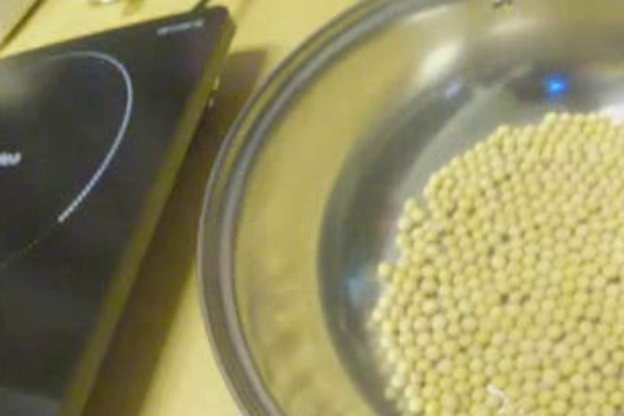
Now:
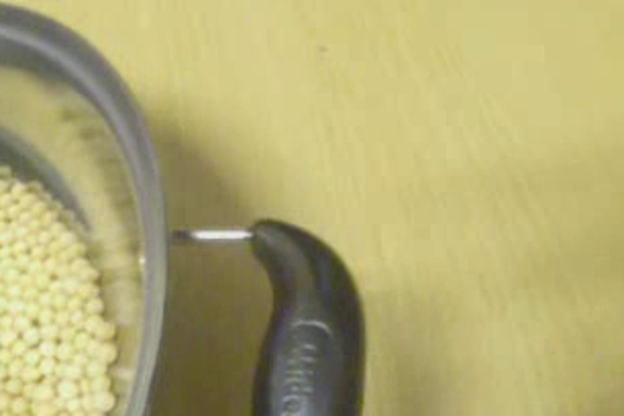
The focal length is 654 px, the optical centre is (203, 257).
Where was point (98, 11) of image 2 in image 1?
out of view
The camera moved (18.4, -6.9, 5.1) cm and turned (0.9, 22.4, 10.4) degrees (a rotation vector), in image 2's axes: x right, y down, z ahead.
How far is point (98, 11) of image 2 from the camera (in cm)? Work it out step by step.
Match in image 1: out of view, so can't triangulate
Depth ~ 32.7 cm
